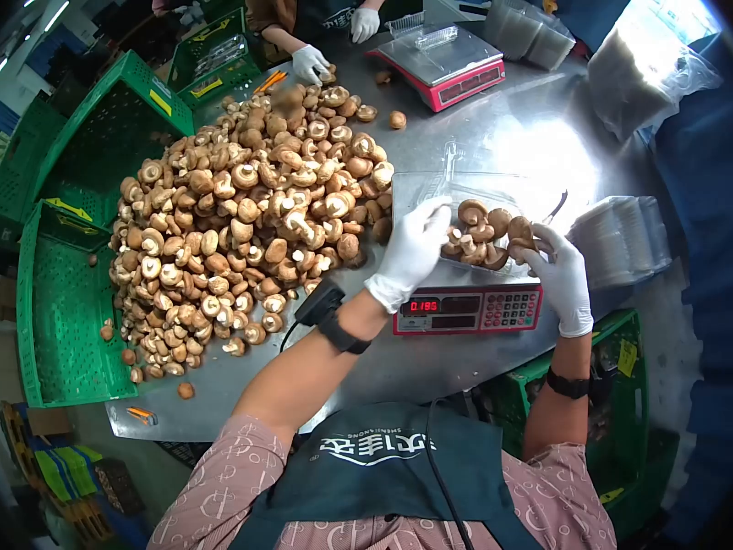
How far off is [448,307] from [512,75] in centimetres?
79.6

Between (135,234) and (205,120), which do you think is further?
(205,120)

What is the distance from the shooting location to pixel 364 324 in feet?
1.05

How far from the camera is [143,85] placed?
461 millimetres

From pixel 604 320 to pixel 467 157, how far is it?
52.9 cm

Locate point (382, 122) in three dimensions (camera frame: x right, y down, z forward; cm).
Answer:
(4.5, -40.2, 66.7)

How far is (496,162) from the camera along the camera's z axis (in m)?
0.60

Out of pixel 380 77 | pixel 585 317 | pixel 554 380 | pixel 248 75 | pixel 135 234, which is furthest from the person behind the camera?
pixel 248 75

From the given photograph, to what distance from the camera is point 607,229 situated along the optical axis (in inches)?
14.97

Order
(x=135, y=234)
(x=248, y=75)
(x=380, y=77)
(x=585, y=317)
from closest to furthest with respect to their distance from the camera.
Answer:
(x=585, y=317) → (x=135, y=234) → (x=380, y=77) → (x=248, y=75)

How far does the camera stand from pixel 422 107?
0.66 metres

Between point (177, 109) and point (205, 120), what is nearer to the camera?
point (177, 109)

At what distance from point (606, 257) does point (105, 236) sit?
56.51 inches

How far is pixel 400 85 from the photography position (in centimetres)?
67.8

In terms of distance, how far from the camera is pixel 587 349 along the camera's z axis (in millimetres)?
281

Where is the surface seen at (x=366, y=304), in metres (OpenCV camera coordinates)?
(0.000, 0.034, 0.322)

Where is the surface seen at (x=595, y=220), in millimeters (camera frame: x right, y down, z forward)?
(453, -102, 410)

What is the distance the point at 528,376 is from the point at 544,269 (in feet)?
0.88

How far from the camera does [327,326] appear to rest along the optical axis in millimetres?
320

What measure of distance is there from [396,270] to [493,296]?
0.27 meters

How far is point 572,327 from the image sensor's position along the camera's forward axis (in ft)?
0.94

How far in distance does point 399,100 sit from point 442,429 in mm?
772
